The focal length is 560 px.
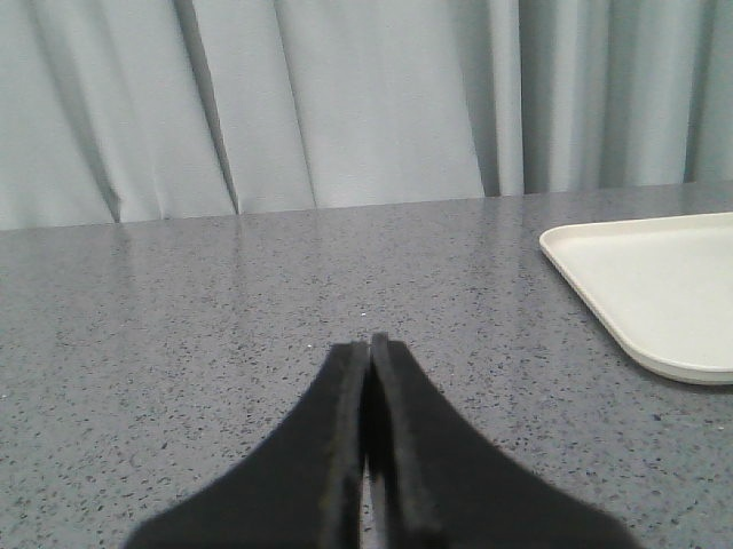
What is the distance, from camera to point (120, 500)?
22.7 centimetres

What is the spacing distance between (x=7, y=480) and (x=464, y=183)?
19.19 inches

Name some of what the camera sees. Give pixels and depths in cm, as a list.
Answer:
- plate [653,286]: 36.7 cm

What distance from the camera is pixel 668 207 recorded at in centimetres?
52.6

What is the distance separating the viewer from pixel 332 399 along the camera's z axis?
9.1cm

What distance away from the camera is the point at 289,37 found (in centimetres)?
56.8

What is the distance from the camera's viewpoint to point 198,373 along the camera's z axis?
12.39 inches

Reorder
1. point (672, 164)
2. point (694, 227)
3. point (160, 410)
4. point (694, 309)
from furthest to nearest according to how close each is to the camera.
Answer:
point (672, 164) > point (694, 227) > point (694, 309) > point (160, 410)

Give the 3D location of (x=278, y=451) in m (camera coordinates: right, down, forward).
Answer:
(-0.012, 0.027, 0.075)

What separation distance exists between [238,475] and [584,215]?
1.668 feet

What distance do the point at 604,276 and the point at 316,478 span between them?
36.3cm

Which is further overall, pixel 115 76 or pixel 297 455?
pixel 115 76

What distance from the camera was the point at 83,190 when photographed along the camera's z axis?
62.6 cm

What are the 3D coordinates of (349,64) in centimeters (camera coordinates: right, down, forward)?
(-1.8, -18.9, 57.6)

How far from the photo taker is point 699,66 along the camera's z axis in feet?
1.956

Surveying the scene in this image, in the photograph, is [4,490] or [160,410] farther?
[160,410]

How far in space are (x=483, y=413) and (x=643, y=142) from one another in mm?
468

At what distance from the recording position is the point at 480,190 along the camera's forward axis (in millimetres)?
621
